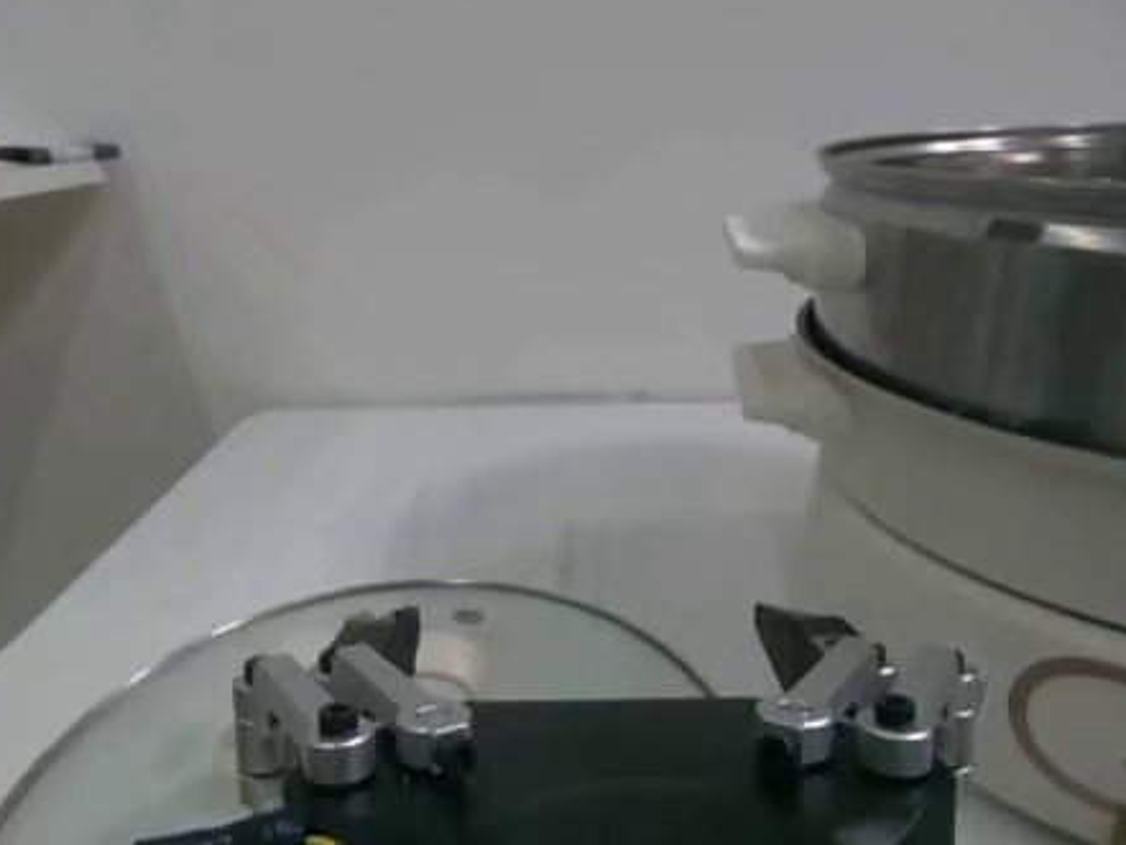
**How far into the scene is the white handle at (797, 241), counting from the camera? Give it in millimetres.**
307 mm

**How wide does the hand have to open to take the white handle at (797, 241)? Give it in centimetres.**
4.7 cm

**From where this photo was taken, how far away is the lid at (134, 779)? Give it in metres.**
0.333 m

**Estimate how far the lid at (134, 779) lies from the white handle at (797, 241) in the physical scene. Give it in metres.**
0.333 m

